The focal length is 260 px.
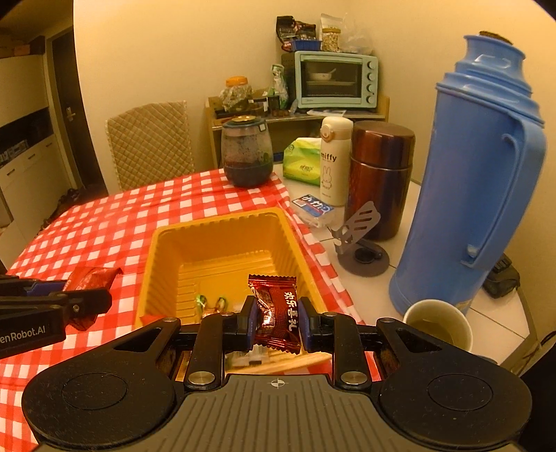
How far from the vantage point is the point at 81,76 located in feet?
3.08

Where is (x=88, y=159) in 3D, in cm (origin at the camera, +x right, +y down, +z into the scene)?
(-234.0, -100.4, 250.6)

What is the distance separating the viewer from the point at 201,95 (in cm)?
122.9

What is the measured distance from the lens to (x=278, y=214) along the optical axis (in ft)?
1.36

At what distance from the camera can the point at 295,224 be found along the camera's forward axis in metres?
0.49

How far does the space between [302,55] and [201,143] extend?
2.456 ft

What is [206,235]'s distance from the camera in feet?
1.35

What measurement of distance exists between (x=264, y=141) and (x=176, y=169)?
81.0 centimetres

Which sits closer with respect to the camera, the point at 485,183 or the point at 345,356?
the point at 345,356

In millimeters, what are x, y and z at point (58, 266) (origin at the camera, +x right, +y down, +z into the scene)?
(-487, 60, 426)

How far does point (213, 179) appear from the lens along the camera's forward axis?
0.68 m

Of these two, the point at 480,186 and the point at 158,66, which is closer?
the point at 480,186

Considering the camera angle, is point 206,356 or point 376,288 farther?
point 376,288

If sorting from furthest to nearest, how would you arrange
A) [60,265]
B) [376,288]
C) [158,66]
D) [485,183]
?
[158,66] > [60,265] > [376,288] > [485,183]

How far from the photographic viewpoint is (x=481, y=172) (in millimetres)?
169

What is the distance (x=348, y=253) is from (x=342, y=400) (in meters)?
0.39

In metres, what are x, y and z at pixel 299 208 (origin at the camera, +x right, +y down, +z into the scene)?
(0.044, -0.061, 0.496)

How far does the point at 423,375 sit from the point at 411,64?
1.26 metres

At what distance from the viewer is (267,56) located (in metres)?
1.19

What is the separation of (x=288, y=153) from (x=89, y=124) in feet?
4.32

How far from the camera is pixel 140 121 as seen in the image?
1.05 m

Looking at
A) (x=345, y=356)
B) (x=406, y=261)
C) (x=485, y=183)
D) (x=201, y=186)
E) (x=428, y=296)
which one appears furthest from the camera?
(x=201, y=186)

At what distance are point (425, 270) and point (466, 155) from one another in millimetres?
146
